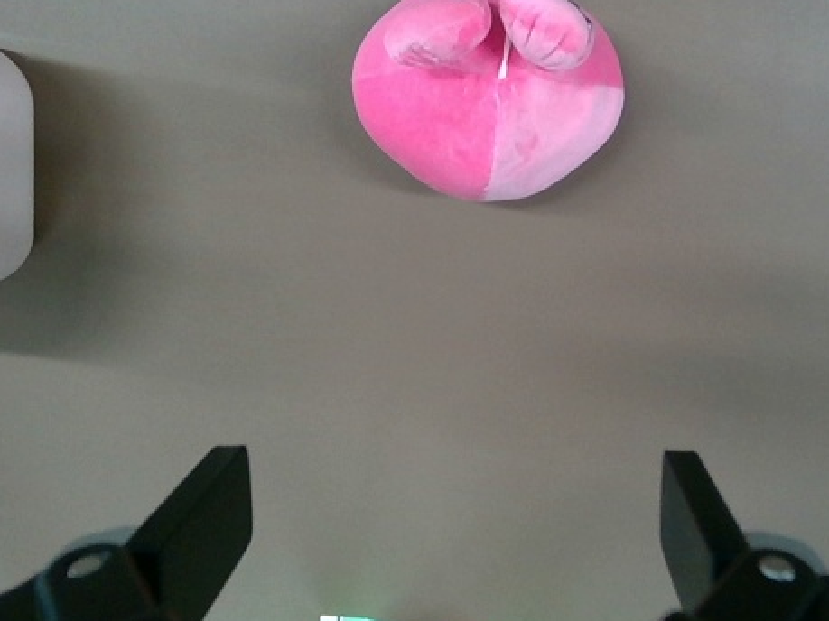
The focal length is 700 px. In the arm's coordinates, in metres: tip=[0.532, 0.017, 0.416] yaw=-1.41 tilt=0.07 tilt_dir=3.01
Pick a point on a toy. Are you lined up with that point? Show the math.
Toy: at (488, 80)
Where the gripper would land: (503, 190)
Gap right in the picture ≈ -0.004 m
Gap up in the picture ≈ 0.090 m
Picture right, in the arm's axes = (cos(yaw), sin(yaw)) = (cos(-1.41), sin(-1.41)) = (0.160, -0.987)
Picture up, in the arm's axes = (-sin(yaw), cos(yaw)) = (0.987, 0.160)
Move = gap right × picture right + gap up × picture up = -0.004 × (0.160, -0.987) + 0.090 × (0.987, 0.160) = (0.088, 0.018) m
Goal = tip + move = (0.532, 0.017) + (0.088, 0.018) = (0.620, 0.035) m
Distance to move = √(0.088² + 0.018²) = 0.090 m
Lined up (within 0.02 m)? 0.090 ≥ 0.02, so no
